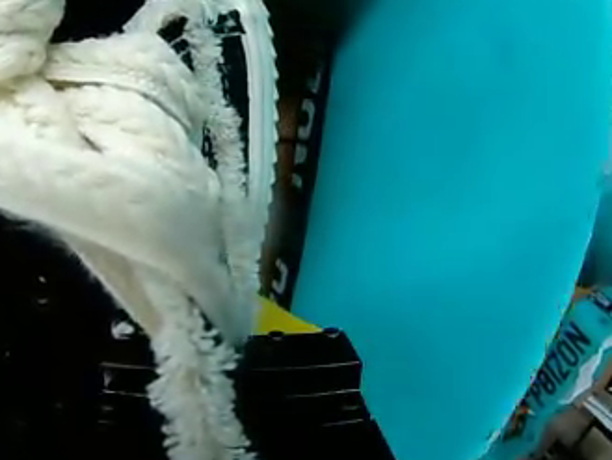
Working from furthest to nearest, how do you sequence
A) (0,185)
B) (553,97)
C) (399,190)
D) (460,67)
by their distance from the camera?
(399,190) → (460,67) → (553,97) → (0,185)

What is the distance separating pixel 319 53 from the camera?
0.557ft

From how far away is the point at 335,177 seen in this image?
16.0cm

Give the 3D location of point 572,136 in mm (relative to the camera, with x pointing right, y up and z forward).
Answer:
(59, 16, 70)

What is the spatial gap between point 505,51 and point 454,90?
0.02 meters

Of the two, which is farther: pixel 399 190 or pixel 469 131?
pixel 399 190

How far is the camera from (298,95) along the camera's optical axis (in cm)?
18.5

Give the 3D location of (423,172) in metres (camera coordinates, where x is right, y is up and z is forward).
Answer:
(0.036, 0.016, 0.116)

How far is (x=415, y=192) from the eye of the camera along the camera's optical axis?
0.12 meters

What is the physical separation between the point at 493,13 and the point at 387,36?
0.160 feet

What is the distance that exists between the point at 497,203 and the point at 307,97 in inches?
4.57

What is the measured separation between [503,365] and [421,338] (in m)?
0.03

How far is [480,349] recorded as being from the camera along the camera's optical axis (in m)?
0.10

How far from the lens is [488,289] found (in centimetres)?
9.4

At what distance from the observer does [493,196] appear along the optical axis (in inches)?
3.63

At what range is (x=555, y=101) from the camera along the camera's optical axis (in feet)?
0.24

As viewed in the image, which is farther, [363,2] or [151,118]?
[363,2]

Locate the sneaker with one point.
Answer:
[66, 142]
